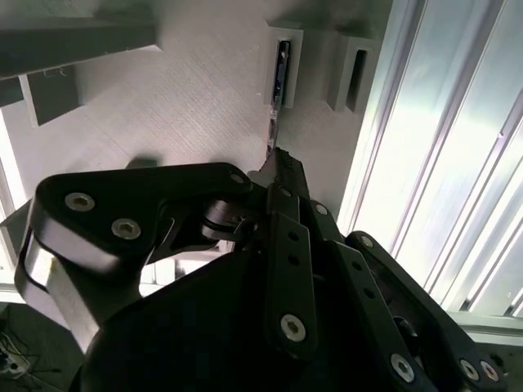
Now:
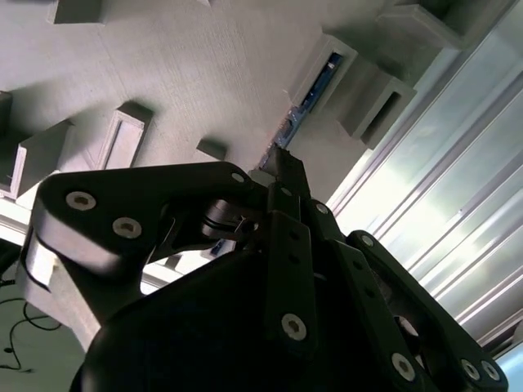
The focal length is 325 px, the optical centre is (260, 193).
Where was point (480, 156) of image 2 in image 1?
[495, 71]
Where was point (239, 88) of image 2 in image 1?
[218, 109]
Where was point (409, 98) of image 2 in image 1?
[376, 50]
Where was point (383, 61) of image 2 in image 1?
[341, 24]
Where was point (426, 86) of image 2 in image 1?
[400, 26]
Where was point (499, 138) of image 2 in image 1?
[510, 42]
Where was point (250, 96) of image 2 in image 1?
[230, 112]
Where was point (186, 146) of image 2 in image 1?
hidden
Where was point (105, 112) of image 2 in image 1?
hidden
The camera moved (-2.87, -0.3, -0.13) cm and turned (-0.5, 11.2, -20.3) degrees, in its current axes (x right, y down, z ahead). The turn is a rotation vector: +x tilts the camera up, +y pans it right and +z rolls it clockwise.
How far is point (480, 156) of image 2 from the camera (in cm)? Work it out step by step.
Match in image 1: (495, 71)
Lens distortion: small
Without the rotation = (495, 71) rotated by (0.5, -11.2, 20.3) degrees = (434, 151)
Parallax in x = 434 - 480 = -46 px
Pixels from centre = 434 - 260 = 174 px
Depth = (focal length * move right - pixels from centre * move ahead) / parallax = (325 * (-2.87) - 174 * (-0.13)) / (-46) = (-932.75 - (-22.62)) / (-46) = -910.13 / (-46) = 19.8 cm
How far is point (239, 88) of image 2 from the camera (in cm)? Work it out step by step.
Match in image 1: (218, 109)
Lens distortion: small
Without the rotation = (218, 109) rotated by (0.5, -11.2, 20.3) degrees = (186, 82)
Parallax in x = 186 - 239 = -53 px
Pixels from centre = 186 - 260 = -74 px
Depth = (focal length * move right - pixels from centre * move ahead) / parallax = (325 * (-2.87) - (-74) * (-0.13)) / (-53) = (-932.75 - 9.62) / (-53) = -942.37 / (-53) = 17.8 cm
